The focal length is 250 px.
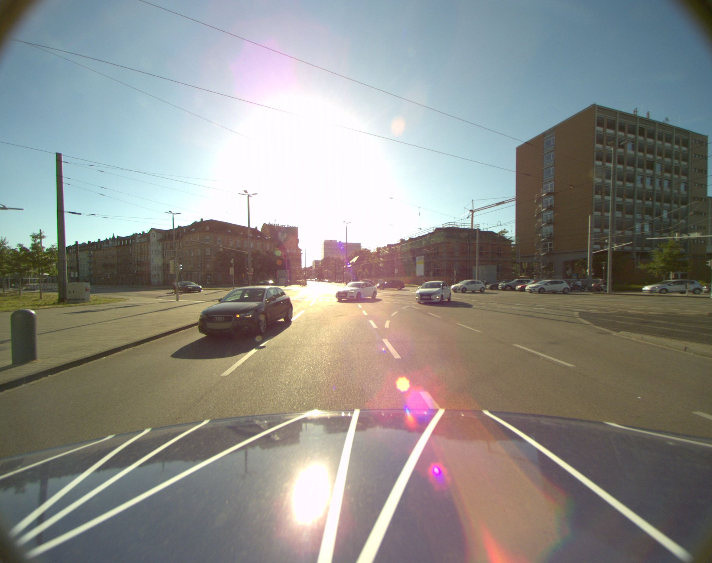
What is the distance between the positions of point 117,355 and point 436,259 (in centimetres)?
5835

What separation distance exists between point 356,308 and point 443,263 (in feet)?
157

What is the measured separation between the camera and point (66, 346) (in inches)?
258

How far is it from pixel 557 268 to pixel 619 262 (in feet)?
37.2

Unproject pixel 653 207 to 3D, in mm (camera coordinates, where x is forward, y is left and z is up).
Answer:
(59181, -70005, 18194)

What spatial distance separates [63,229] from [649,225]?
99.9 metres

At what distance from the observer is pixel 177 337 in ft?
25.7

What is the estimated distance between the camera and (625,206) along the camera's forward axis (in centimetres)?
5670

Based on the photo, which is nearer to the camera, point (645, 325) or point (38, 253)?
point (645, 325)

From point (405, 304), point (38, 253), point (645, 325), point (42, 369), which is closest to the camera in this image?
point (42, 369)

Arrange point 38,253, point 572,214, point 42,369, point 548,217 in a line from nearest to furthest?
1. point 42,369
2. point 38,253
3. point 572,214
4. point 548,217

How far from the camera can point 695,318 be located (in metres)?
10.7

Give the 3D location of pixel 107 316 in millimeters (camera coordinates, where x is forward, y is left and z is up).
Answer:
(12225, 12199, -1555)

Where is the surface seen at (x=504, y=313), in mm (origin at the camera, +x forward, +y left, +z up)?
(12408, -7283, -1456)

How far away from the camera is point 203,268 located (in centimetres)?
7097

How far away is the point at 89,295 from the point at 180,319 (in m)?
12.5

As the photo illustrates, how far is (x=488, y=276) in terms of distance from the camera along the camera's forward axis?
5007 cm

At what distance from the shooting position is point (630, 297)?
20264 mm

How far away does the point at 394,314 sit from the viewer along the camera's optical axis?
11.7 m

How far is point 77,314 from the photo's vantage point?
12.8 metres

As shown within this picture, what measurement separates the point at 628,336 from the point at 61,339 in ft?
55.9

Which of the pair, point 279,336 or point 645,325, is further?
point 645,325

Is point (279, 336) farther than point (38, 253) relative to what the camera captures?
No
